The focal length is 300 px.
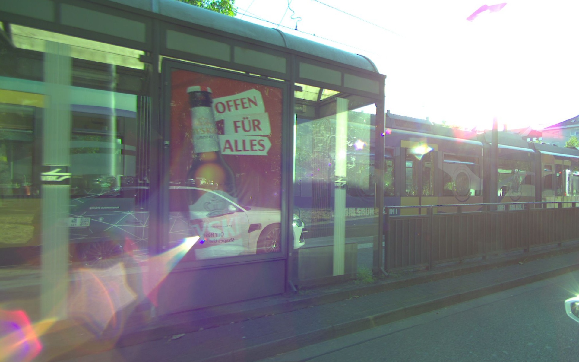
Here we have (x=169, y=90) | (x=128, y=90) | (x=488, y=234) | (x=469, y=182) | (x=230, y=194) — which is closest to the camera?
(x=169, y=90)

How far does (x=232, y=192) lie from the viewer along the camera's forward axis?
2.96m

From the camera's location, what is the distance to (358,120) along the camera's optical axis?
741 cm

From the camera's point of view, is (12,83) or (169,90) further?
(12,83)

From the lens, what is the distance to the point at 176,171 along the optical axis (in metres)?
2.71

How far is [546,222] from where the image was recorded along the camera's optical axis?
20.6 ft

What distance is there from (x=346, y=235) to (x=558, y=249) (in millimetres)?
4481

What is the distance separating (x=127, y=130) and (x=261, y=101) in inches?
118

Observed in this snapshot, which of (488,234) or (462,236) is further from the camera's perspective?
(488,234)

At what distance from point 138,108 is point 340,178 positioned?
3.60 m

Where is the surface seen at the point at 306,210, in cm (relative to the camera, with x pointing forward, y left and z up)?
(651, -32, -57)

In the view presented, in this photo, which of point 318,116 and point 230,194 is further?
point 318,116

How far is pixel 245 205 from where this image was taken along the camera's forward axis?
9.96 feet

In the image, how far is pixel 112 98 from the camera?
4764 millimetres

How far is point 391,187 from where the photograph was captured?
772cm

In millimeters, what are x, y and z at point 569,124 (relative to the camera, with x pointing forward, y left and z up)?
(63694, -59559, 12030)

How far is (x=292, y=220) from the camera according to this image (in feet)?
10.7

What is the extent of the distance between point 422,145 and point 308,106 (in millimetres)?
4554

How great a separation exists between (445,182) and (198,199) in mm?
8129

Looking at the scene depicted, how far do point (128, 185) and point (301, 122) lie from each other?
3.51 meters

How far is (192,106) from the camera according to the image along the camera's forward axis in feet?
9.08

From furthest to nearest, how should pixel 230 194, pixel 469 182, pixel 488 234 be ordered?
pixel 469 182
pixel 488 234
pixel 230 194

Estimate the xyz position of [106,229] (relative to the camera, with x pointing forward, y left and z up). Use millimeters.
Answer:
(4720, 2949, -710)
